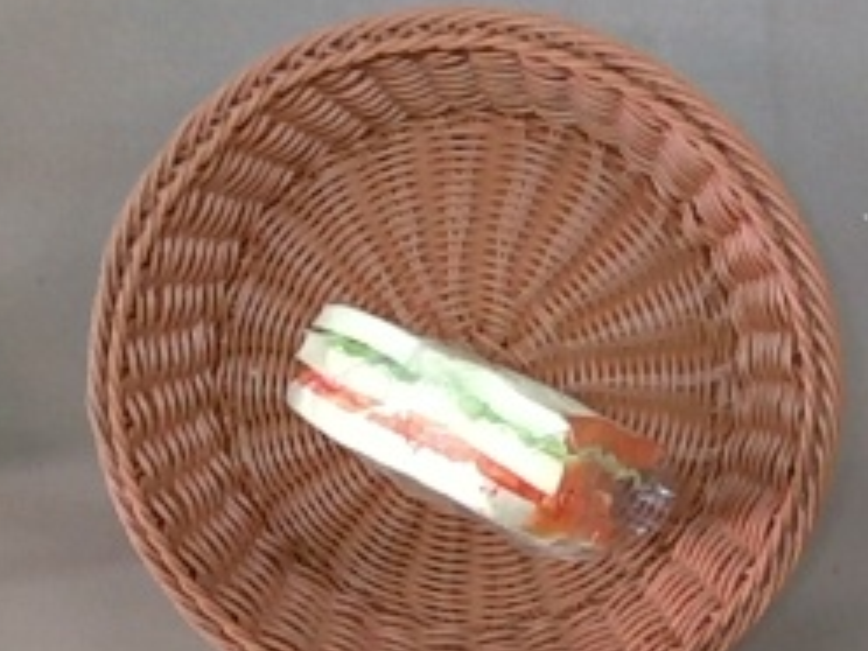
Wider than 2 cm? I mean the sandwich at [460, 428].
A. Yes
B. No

A

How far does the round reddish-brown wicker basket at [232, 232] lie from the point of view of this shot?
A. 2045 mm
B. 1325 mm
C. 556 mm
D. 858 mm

C

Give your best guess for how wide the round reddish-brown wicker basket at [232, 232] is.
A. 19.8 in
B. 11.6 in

B

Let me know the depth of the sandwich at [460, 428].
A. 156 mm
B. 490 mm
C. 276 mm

B

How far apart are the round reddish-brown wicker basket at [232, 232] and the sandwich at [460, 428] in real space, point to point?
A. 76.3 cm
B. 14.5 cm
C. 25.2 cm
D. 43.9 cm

B

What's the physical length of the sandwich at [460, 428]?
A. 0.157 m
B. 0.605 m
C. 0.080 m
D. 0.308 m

A

